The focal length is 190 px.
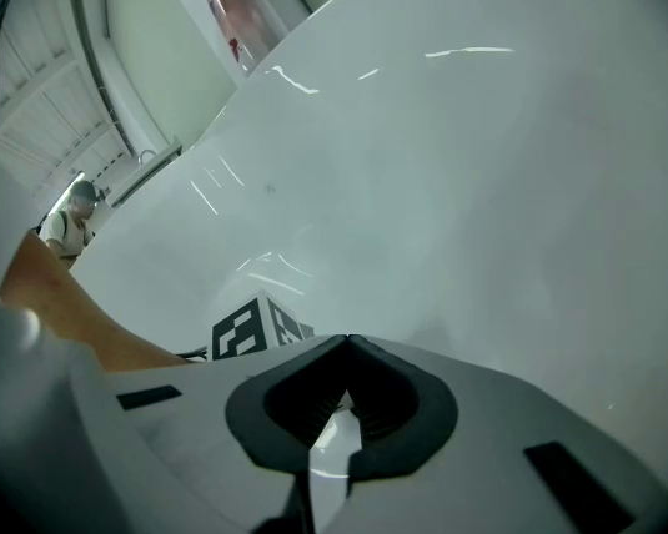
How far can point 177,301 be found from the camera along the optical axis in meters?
0.706

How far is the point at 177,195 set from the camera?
632 millimetres

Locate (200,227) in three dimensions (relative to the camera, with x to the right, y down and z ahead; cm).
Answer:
(-53.2, -14.5, 65.8)

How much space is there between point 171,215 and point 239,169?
1.656ft

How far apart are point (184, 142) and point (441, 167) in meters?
1.581

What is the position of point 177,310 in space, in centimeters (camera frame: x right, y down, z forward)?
(-67.1, 19.8, 69.1)

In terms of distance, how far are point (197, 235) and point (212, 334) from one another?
2.333 ft

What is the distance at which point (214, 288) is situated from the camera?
2.375 feet

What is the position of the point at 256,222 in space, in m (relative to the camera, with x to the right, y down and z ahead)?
(-0.228, -0.126, 0.524)

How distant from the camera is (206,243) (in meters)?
0.677

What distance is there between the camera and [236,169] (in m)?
0.446

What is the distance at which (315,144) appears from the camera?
32.9 cm

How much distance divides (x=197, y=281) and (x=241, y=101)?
0.700m

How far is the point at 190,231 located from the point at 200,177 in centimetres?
25.1

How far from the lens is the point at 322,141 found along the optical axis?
31.8 centimetres

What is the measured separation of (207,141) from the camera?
0.431 metres

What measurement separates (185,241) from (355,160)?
30.78 inches

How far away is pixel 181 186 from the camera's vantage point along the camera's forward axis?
0.612 m
